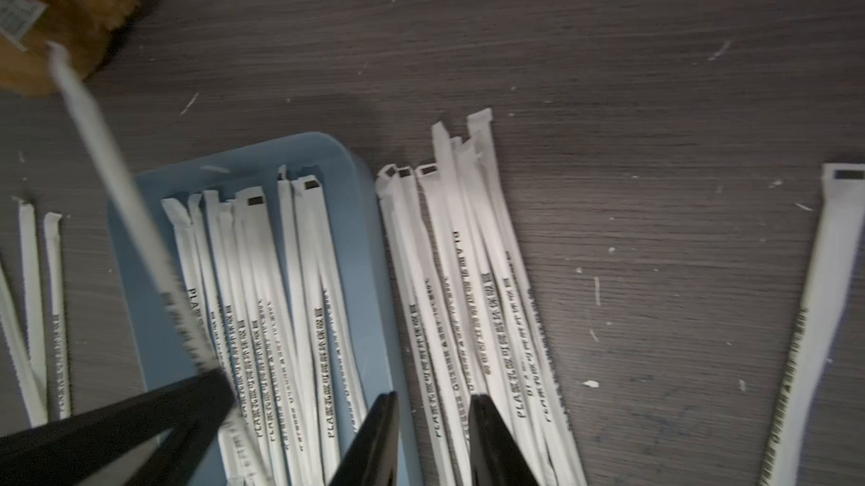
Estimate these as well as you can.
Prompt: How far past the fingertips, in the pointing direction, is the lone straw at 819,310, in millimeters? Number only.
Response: 70

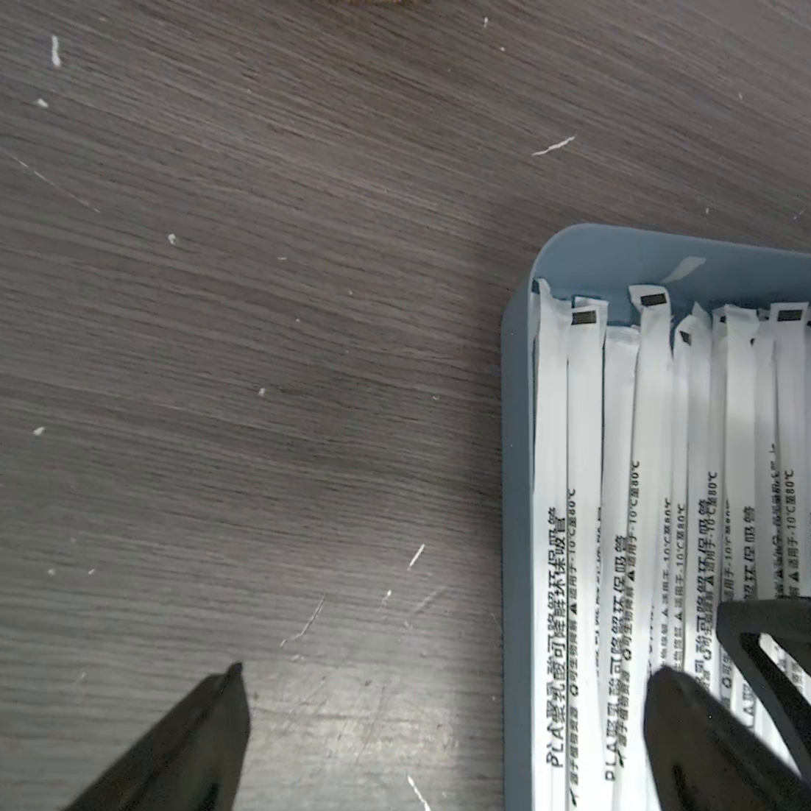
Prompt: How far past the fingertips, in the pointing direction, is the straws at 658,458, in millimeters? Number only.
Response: 118

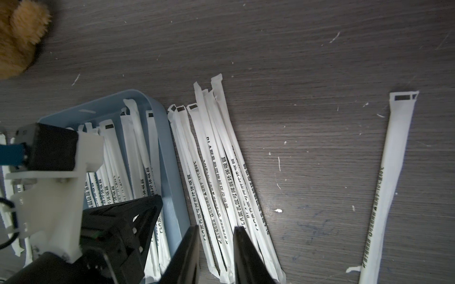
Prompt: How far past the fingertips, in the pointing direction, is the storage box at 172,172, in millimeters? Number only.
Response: 102

